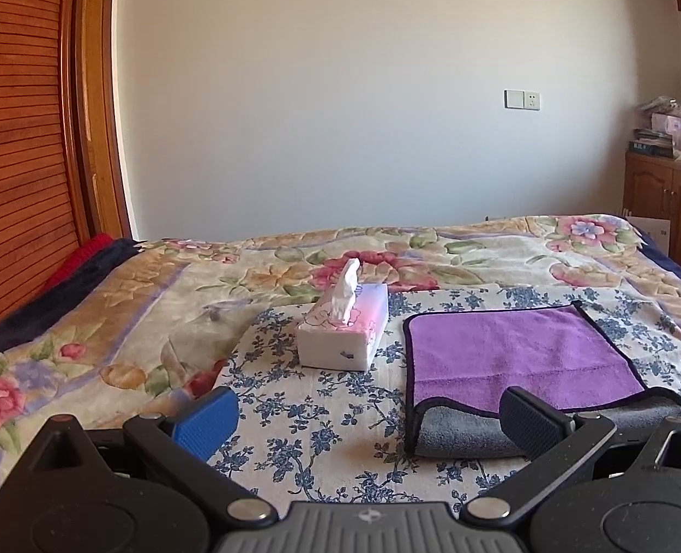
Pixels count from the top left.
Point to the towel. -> (520,355)
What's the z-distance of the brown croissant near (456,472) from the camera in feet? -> I don't see a brown croissant.
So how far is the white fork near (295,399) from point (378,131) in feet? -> I'd need a view that shows the white fork, and this one doesn't.
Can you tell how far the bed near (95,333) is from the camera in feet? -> Estimated at 1.9 ft.
